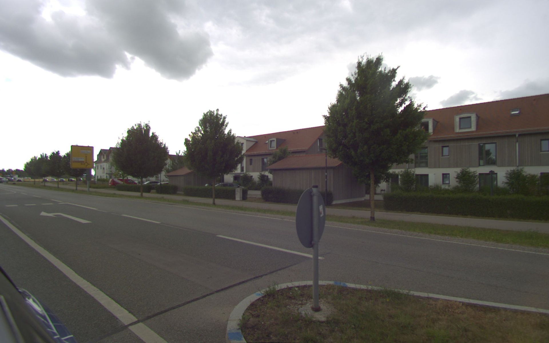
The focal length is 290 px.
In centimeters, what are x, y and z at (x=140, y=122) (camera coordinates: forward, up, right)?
(2917, 477, -1326)

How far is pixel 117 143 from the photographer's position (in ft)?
89.2

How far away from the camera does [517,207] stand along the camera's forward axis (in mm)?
13954

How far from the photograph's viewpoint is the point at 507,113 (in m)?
28.0

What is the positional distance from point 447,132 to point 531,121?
21.0 ft

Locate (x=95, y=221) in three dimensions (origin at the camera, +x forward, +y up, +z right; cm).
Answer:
(911, -159, -559)

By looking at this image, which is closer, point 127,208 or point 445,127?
point 127,208

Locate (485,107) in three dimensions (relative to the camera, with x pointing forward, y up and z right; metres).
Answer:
(30.67, 6.63, 23.14)

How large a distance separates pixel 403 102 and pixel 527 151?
2165 cm

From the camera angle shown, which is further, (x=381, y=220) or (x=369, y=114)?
(x=381, y=220)

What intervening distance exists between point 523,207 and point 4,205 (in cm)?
2568

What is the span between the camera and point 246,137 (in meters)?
57.5

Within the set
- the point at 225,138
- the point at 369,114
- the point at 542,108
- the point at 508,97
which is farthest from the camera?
the point at 508,97

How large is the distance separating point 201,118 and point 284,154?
36.3 ft

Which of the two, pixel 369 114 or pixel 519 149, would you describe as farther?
pixel 519 149

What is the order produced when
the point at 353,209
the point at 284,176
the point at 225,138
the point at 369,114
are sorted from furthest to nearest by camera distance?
the point at 284,176
the point at 225,138
the point at 353,209
the point at 369,114

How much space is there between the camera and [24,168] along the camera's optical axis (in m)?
67.4

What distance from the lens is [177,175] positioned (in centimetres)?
3817

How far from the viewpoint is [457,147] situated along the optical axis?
29.0 meters

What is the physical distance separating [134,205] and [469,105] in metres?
35.6

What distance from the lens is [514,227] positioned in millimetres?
10749

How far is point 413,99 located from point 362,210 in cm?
784

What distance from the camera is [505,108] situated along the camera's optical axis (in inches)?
1140
